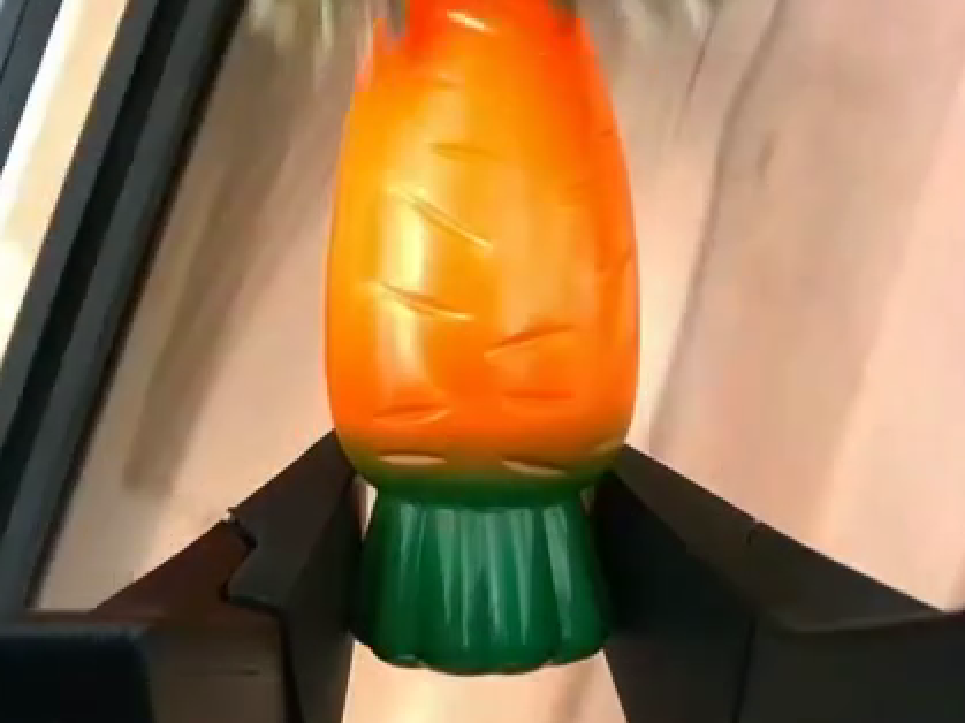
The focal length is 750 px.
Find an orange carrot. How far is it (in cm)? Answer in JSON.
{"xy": [477, 254], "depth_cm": 7.8}
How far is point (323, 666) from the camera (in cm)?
7.6
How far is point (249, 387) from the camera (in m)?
0.191
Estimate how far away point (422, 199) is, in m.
0.079
